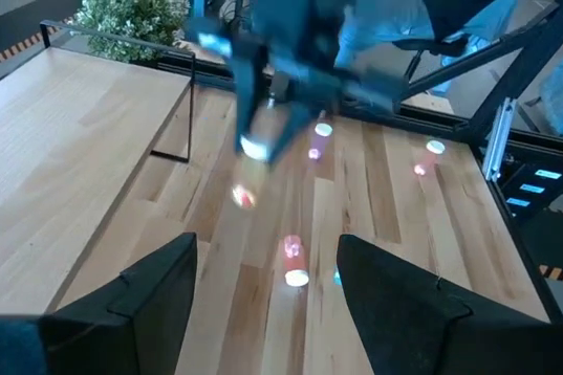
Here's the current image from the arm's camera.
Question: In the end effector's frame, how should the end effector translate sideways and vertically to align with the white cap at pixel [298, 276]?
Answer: 5.5 cm to the right; 18.0 cm down

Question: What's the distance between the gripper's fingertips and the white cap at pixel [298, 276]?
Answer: 31.5 cm

